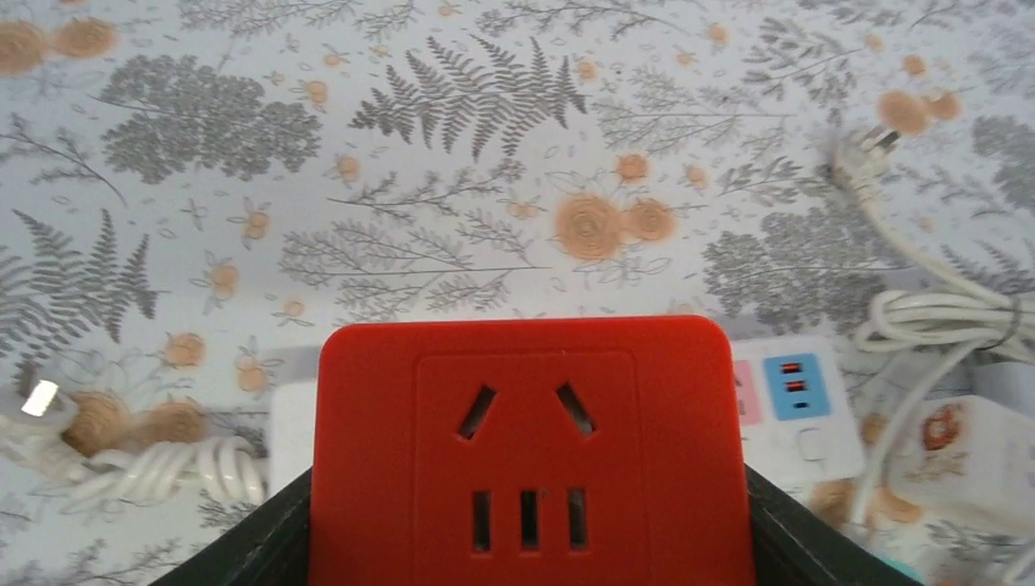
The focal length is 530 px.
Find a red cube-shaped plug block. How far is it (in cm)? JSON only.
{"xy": [531, 452], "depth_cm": 7.0}
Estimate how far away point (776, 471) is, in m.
0.270
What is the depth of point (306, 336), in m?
0.285
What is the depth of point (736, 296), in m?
0.333
